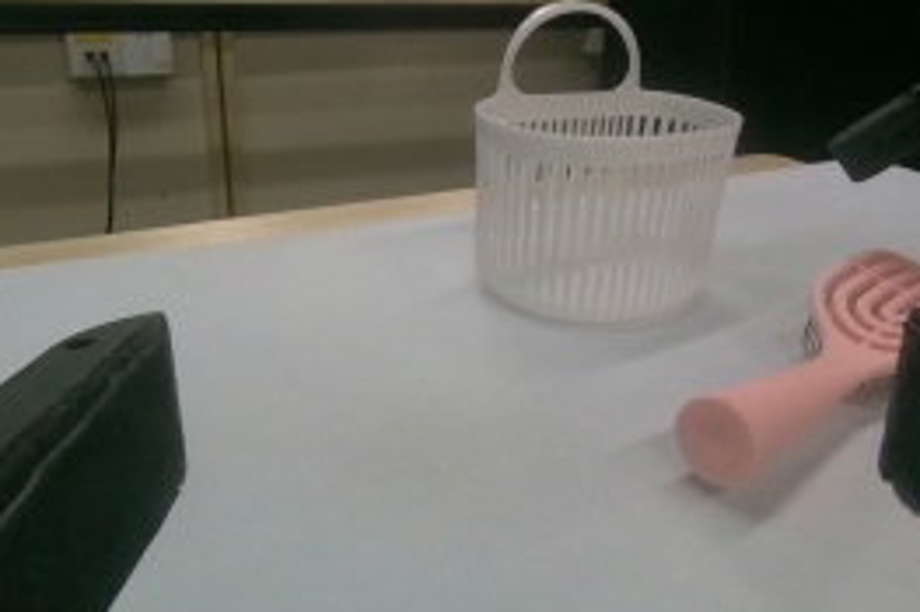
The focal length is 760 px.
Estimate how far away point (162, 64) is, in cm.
134.4
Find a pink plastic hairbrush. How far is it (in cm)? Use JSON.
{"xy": [739, 424], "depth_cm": 24.0}
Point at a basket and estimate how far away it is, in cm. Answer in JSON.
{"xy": [599, 162], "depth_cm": 32.5}
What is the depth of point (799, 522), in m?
0.25
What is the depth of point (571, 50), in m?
1.74
